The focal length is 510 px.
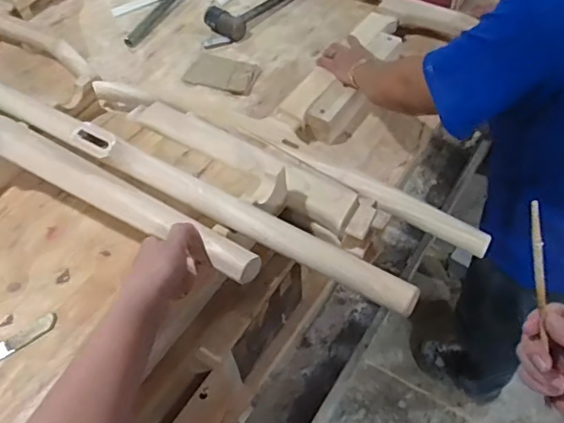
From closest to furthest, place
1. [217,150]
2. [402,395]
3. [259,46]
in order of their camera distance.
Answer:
[217,150] < [259,46] < [402,395]

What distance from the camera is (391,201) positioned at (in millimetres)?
774

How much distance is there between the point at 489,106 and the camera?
622 mm

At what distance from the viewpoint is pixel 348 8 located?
118.7 cm

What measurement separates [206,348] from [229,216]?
158 mm

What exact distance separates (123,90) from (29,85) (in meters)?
0.245

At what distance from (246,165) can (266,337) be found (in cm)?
23.4

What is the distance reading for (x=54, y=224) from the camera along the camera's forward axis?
64.3 cm

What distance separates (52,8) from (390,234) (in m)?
1.013

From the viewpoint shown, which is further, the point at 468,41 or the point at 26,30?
the point at 26,30

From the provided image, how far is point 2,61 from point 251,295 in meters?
0.907

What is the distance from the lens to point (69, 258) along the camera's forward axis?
61.3 centimetres

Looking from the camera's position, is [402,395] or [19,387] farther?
[402,395]

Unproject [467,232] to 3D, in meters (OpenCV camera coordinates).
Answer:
(0.260, 0.029, 0.714)

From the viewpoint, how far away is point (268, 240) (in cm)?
53.6

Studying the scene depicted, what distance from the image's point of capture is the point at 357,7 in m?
1.188

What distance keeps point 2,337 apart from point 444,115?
57.8 centimetres

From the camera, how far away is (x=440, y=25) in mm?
1086

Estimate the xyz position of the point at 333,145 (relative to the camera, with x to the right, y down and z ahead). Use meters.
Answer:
(0.094, -0.120, 0.935)

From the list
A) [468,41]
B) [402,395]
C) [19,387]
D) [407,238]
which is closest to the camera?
[19,387]

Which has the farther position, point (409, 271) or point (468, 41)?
point (409, 271)

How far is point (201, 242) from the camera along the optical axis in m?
0.532

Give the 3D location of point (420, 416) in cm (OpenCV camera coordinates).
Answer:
(38.1, 56.3, 138.1)
